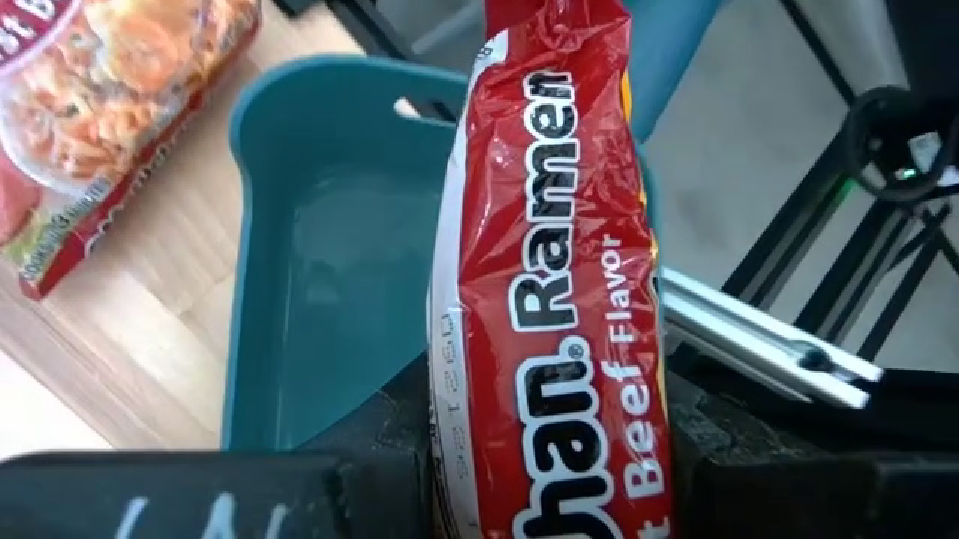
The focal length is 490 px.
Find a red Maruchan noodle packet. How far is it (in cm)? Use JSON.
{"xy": [550, 427], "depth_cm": 5.4}
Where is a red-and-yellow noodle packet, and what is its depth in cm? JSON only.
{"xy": [111, 62], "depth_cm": 15.8}
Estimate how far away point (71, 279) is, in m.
0.179
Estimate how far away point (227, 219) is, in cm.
20.0
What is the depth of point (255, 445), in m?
0.174
